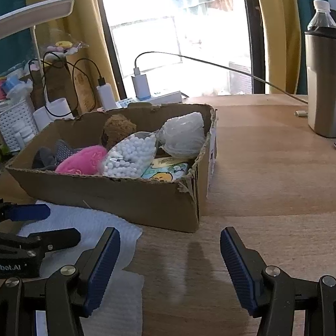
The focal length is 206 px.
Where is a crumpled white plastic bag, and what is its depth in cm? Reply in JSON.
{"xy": [183, 134], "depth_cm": 17.9}
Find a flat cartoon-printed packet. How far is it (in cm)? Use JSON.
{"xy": [166, 170], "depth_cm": 19.6}
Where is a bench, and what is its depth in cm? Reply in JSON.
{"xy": [289, 198], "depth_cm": 17.9}
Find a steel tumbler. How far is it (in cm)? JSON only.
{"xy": [332, 82], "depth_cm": 18.7}
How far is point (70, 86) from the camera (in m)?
0.438
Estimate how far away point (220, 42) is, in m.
1.399
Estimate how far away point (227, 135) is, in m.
0.291
